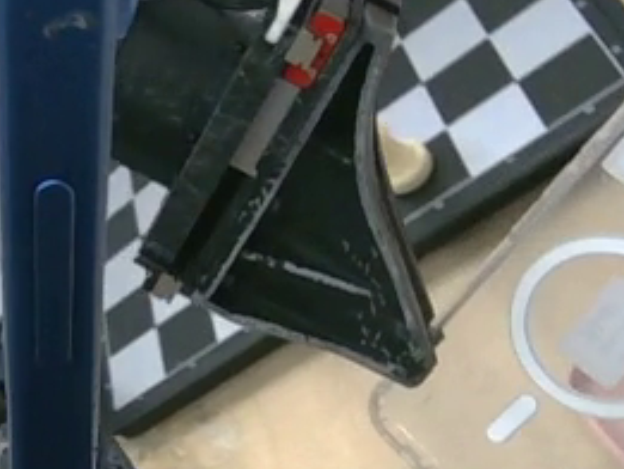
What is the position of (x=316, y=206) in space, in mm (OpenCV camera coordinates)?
(0, -8, 314)

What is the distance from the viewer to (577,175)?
41.3cm

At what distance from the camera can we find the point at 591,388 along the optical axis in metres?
0.37

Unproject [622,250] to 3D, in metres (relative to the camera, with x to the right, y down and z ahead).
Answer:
(0.100, 0.006, 0.381)

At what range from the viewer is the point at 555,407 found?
14.45 inches

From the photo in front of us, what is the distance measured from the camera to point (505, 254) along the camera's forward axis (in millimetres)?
415

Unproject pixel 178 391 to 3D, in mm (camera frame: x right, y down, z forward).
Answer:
(-68, 80, 526)

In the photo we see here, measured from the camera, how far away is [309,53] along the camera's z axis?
277mm

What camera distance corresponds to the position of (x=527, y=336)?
390 mm

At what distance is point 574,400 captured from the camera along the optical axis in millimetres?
358

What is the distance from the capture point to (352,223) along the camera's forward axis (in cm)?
31.9

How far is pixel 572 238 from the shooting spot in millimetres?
403
